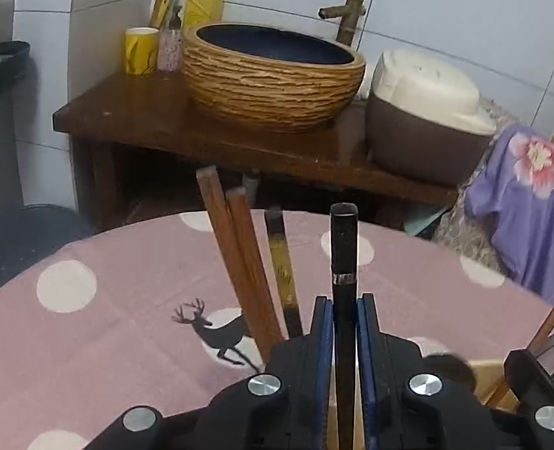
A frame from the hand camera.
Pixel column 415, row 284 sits 47 cm from the camera.
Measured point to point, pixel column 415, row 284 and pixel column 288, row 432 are 43 cm apart.
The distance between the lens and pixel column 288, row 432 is 7 cm.
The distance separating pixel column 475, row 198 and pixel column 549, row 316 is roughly 57 cm.
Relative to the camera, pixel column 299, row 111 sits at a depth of 70 cm.
